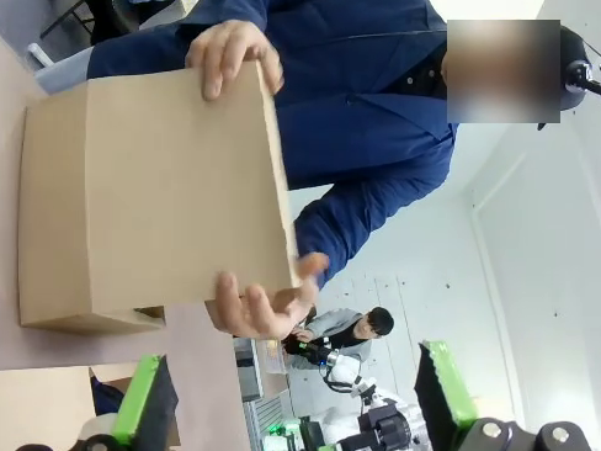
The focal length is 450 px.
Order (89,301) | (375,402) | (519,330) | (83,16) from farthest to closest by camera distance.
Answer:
1. (519,330)
2. (83,16)
3. (375,402)
4. (89,301)

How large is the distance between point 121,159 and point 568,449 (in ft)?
1.308

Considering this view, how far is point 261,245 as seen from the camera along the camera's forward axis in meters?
0.377

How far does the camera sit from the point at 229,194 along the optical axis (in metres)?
0.386

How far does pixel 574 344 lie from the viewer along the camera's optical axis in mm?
2332

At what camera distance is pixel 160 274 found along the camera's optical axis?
370 mm

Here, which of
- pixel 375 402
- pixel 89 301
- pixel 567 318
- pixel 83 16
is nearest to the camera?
pixel 89 301

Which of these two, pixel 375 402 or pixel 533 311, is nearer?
pixel 375 402

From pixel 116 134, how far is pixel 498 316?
3582 millimetres

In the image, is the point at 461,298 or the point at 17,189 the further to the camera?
the point at 461,298

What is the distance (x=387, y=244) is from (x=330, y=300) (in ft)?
2.233

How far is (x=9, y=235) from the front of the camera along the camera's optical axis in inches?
13.80

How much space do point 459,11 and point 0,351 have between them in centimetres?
272.5

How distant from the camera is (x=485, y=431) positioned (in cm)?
9.0

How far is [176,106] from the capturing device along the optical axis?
0.402 meters

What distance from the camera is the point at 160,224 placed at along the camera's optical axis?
37.8cm

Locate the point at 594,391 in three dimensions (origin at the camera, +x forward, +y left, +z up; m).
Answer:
(2.107, -1.742, -0.962)

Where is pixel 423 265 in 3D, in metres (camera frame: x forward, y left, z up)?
(3.626, -1.024, -0.331)

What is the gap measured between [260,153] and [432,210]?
3629mm

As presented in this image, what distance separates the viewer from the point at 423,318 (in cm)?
345.1

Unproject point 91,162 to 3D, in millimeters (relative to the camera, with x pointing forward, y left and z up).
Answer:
(382, 194, 60)

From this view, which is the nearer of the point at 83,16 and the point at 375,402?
the point at 375,402

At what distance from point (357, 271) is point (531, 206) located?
1.493 meters
